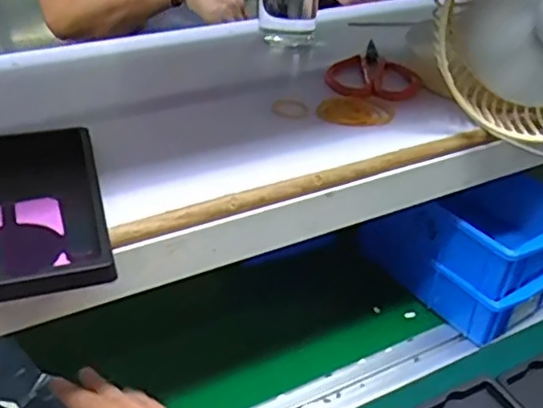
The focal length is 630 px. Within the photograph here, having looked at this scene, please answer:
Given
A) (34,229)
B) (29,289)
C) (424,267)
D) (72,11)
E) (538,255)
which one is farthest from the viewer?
(72,11)

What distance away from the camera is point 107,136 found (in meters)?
0.59

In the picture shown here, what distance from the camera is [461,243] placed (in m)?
0.59

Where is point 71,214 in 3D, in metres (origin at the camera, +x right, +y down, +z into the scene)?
(-0.123, 0.006, 0.389)

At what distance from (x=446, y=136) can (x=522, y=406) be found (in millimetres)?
252

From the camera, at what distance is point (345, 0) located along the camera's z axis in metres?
1.21

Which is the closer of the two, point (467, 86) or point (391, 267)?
point (467, 86)

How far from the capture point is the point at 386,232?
25.51 inches

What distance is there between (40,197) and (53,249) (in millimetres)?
54

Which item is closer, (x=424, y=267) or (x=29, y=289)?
(x=29, y=289)

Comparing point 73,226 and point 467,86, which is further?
point 467,86

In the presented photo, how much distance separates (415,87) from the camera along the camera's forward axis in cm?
55.2

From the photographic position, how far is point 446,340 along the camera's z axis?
62.4 centimetres

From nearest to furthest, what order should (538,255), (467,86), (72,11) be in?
(467,86) < (538,255) < (72,11)

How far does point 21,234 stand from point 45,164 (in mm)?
66

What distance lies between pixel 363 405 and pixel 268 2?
15.38 inches

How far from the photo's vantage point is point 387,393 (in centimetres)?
57.8

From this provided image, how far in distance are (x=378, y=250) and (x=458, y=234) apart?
0.10 metres

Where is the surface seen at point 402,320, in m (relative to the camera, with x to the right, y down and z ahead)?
(0.136, 0.120, 0.654)

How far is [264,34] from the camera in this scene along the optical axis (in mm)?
645

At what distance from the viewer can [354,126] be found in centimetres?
49.9

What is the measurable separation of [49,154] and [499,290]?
0.41m

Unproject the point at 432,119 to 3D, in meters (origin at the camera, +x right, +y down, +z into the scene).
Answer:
(0.134, -0.070, 0.522)
